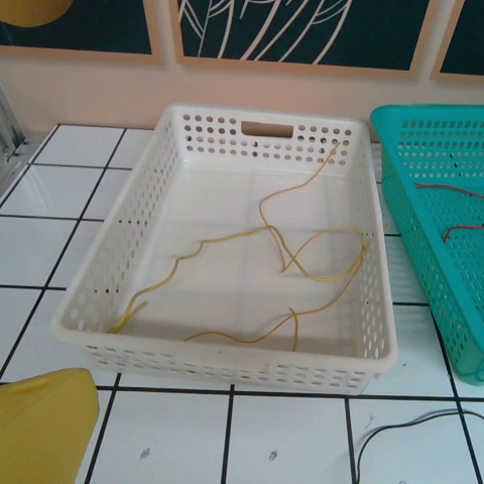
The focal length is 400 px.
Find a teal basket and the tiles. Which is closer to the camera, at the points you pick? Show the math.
Teal basket: at (472, 114), depth ~ 49.9 cm
Tiles: at (157, 433), depth ~ 31.6 cm
Comparison: 31.6 < 49.9
Closer: tiles
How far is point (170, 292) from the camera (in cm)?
40.5
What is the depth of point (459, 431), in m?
0.333
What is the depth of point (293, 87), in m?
0.561
